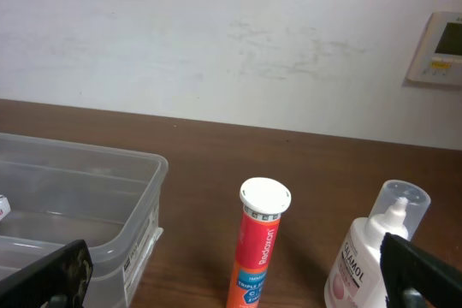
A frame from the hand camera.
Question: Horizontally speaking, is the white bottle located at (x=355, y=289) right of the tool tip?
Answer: Yes

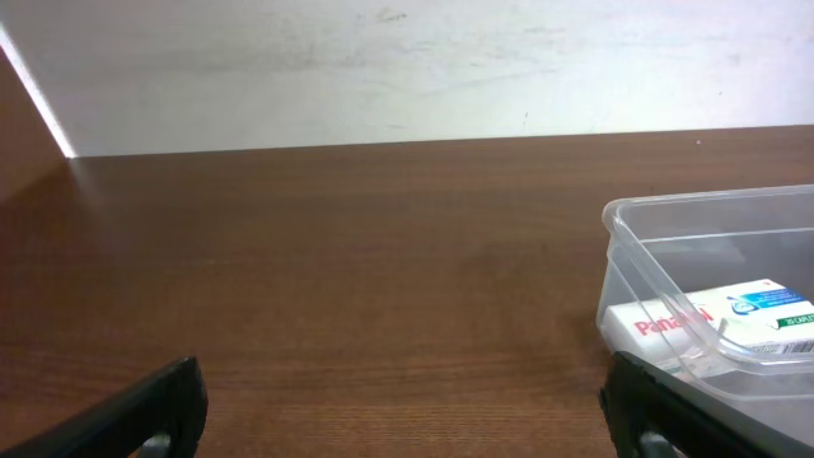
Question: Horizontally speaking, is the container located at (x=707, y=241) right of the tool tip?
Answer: Yes

